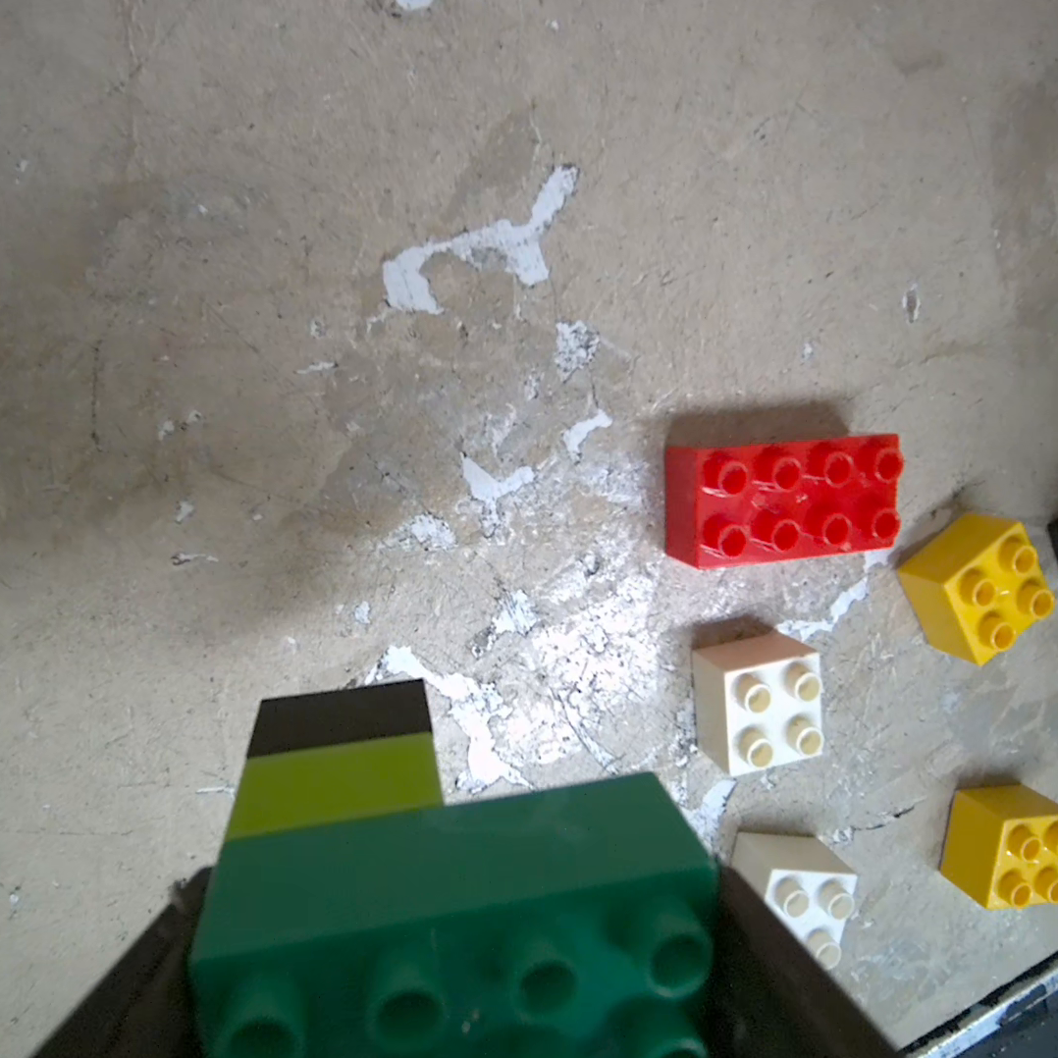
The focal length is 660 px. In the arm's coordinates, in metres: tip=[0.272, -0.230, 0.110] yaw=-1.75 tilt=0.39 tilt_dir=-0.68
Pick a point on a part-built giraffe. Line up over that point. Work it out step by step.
Part-built giraffe: pixel (417, 872)
Where the gripper would land: (474, 906)
Offset right in the image: about -0.008 m
Offset up in the image: about 0.013 m
Image right, in the arm's axes = (cos(yaw), sin(yaw)) = (cos(-1.75), sin(-1.75)) = (-0.178, -0.984)
Image up, in the arm's axes = (-sin(yaw), cos(yaw)) = (0.984, -0.178)
Move = offset right * image right + offset up * image up = -0.008 * (-0.178, -0.984) + 0.013 * (0.984, -0.178) = (0.014, 0.006) m
Goal = tip + move = (0.272, -0.230) + (0.014, 0.006) = (0.286, -0.224) m
Length of the move = sqrt(0.014^2 + 0.006^2) = 0.015 m
Lined up already (within 0.02 m)? 0.015 < 0.02, so yes
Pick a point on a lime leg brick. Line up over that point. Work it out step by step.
Lime leg brick: pixel (337, 801)
Where the gripper would land: (474, 906)
Offset right in the image: about -0.019 m
Offset up in the image: about 0.013 m
Image right, in the arm's axes = (cos(yaw), sin(yaw)) = (cos(-1.75), sin(-1.75)) = (-0.178, -0.984)
Image up, in the arm's axes = (-sin(yaw), cos(yaw)) = (0.984, -0.178)
Move = offset right * image right + offset up * image up = -0.019 * (-0.178, -0.984) + 0.013 * (0.984, -0.178) = (0.016, 0.016) m
Goal = tip + move = (0.272, -0.230) + (0.016, 0.016) = (0.288, -0.214) m
Length of the move = sqrt(0.016^2 + 0.016^2) = 0.023 m
Lined up already (within 0.02 m)? 0.023 >= 0.02, so no
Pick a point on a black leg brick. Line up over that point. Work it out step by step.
Black leg brick: pixel (340, 723)
Where the gripper would land: (474, 906)
Offset right in the image: about -0.018 m
Offset up in the image: about 0.015 m
Image right, in the arm's axes = (cos(yaw), sin(yaw)) = (cos(-1.75), sin(-1.75)) = (-0.178, -0.984)
Image up, in the arm's axes = (-sin(yaw), cos(yaw)) = (0.984, -0.178)
Move = offset right * image right + offset up * image up = -0.018 * (-0.178, -0.984) + 0.015 * (0.984, -0.178) = (0.018, 0.015) m
Goal = tip + move = (0.272, -0.230) + (0.018, 0.015) = (0.290, -0.215) m
Length of the move = sqrt(0.018^2 + 0.015^2) = 0.023 m
Lined up already (within 0.02 m)? 0.023 >= 0.02, so no
